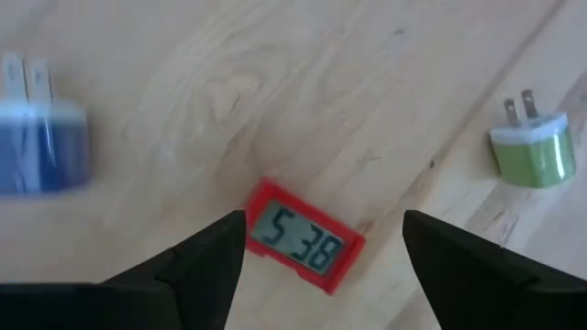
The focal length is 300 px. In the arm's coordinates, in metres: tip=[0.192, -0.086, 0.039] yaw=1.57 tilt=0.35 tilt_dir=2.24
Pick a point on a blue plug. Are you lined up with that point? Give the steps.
Blue plug: pixel (41, 146)
Going straight down, the gripper lands at: (295, 197)
Offset right in the image ≈ -0.099 m
Offset up in the image ≈ 0.028 m
Image right, in the arm's axes = (cos(yaw), sin(yaw)) = (cos(1.57), sin(1.57)) = (0.001, 1.000)
Image up, in the arm's axes = (-sin(yaw), cos(yaw)) = (-1.000, 0.001)
Move = offset right * image right + offset up * image up = -0.099 * (0.001, 1.000) + 0.028 * (-1.000, 0.001) = (-0.028, -0.099) m
Goal = tip + move = (0.192, -0.086) + (-0.028, -0.099) = (0.164, -0.185) m
Length of the move = sqrt((-0.028)^2 + (-0.099)^2) = 0.103 m
Lined up (within 0.02 m)? 0.103 >= 0.02, so no
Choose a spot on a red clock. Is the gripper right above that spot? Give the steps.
Red clock: pixel (304, 247)
Going straight down, the gripper lands at: (295, 197)
Offset right in the image ≈ 0.004 m
Offset up in the image ≈ -0.025 m
Image right, in the arm's axes = (cos(yaw), sin(yaw)) = (cos(1.57), sin(1.57)) = (0.001, 1.000)
Image up, in the arm's axes = (-sin(yaw), cos(yaw)) = (-1.000, 0.001)
Move = offset right * image right + offset up * image up = 0.004 * (0.001, 1.000) + (-0.025) * (-1.000, 0.001) = (0.025, 0.004) m
Goal = tip + move = (0.192, -0.086) + (0.025, 0.004) = (0.217, -0.082) m
Length of the move = sqrt(0.025^2 + 0.004^2) = 0.025 m
Lined up (within 0.02 m)? 0.025 >= 0.02, so no
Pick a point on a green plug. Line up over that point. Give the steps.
Green plug: pixel (534, 152)
Going straight down, the gripper lands at: (295, 197)
Offset right in the image ≈ 0.123 m
Offset up in the image ≈ 0.020 m
Image right, in the arm's axes = (cos(yaw), sin(yaw)) = (cos(1.57), sin(1.57)) = (0.001, 1.000)
Image up, in the arm's axes = (-sin(yaw), cos(yaw)) = (-1.000, 0.001)
Move = offset right * image right + offset up * image up = 0.123 * (0.001, 1.000) + 0.020 * (-1.000, 0.001) = (-0.020, 0.123) m
Goal = tip + move = (0.192, -0.086) + (-0.020, 0.123) = (0.172, 0.037) m
Length of the move = sqrt((-0.020)^2 + 0.123^2) = 0.125 m
Lined up to begin with (within 0.02 m)? 0.125 >= 0.02, so no
